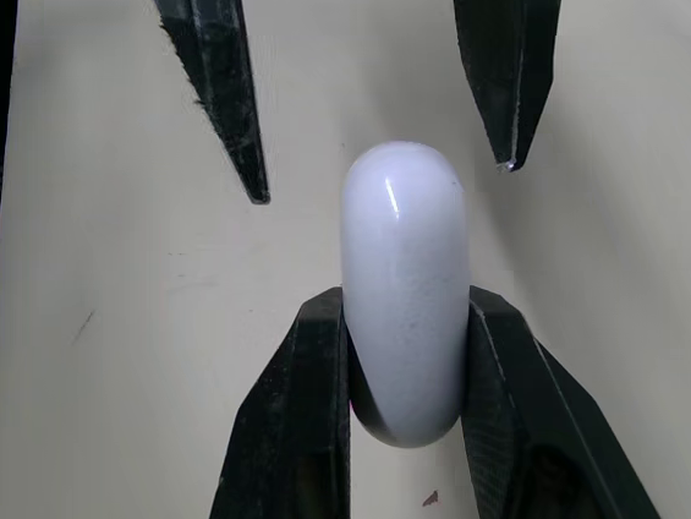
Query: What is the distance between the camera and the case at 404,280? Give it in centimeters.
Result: 6.9 cm
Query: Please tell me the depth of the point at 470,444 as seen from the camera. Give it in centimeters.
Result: 7.4 cm
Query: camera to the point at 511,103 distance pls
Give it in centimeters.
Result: 8.9 cm
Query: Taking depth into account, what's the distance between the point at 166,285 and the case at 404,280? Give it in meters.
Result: 0.166 m
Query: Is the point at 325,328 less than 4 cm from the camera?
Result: no
